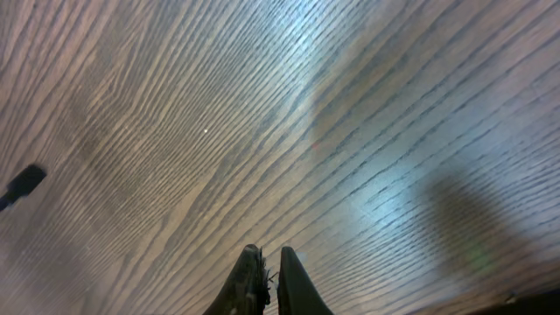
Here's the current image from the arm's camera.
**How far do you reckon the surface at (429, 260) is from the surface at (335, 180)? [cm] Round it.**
Estimated: 9 centimeters.

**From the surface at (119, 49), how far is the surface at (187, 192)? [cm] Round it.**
Best guess: 11 centimeters.

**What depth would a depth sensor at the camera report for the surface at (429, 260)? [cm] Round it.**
The depth is 19 centimeters.

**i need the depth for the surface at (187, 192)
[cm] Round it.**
The surface at (187, 192) sits about 22 centimeters away.

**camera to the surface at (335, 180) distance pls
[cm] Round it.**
I'd say 19 centimeters.

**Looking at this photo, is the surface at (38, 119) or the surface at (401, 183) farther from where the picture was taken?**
The surface at (38, 119) is farther.

